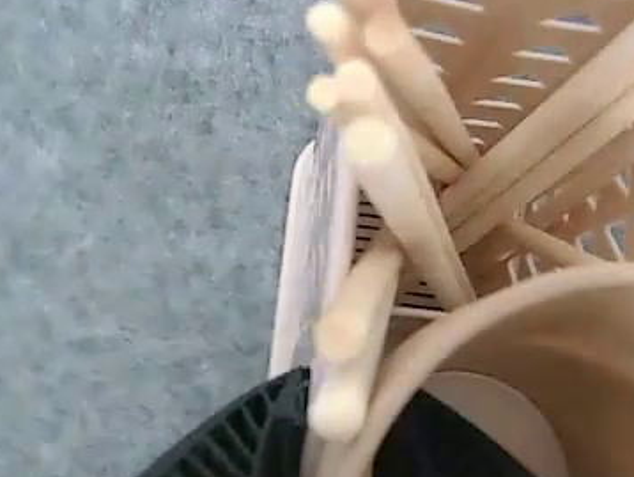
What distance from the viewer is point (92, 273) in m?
0.253

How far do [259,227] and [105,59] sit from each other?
0.235 feet

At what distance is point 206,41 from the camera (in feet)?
0.874

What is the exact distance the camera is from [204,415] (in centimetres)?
25.2

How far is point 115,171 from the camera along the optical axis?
10.16 inches

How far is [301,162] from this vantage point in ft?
0.867

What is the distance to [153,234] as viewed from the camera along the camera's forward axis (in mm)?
257

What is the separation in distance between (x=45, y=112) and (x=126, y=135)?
25 millimetres

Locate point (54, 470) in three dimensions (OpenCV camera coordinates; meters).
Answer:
(-0.078, 0.070, 0.246)

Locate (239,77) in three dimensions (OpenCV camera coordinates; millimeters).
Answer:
(-25, -52, 266)

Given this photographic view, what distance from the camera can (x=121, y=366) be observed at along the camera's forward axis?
0.824 ft

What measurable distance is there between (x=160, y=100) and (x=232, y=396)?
0.097 meters

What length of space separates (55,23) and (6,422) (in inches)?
4.86

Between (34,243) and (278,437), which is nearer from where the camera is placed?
(278,437)

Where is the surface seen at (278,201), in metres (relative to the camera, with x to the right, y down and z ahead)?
(-0.012, -0.012, 0.262)

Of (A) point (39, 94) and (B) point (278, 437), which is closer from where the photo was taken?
(B) point (278, 437)

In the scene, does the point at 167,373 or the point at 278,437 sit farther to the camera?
the point at 167,373

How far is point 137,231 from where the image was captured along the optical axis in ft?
0.841

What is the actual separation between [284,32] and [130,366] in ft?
0.388

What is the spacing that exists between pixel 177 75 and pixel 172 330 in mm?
82

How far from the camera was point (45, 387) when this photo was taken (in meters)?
0.248
